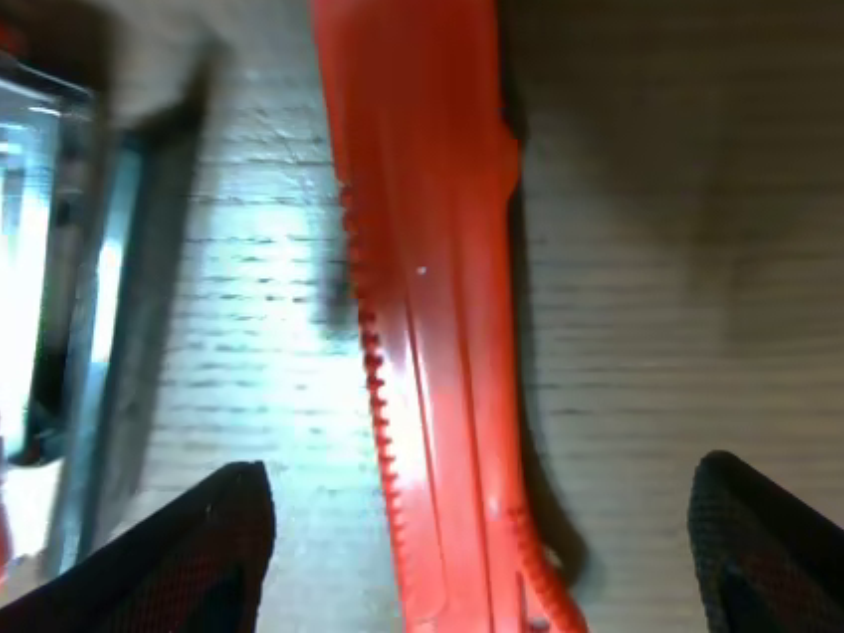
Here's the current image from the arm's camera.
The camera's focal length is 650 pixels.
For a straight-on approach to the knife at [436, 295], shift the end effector one centimetre to the left and three centimetres up.
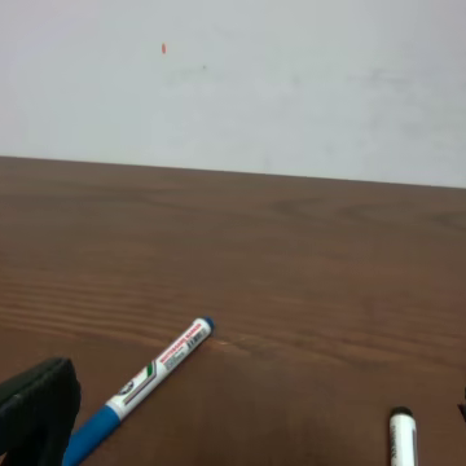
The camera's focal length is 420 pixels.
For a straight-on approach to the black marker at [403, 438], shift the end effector eight centimetres to the right and fifteen centimetres down.
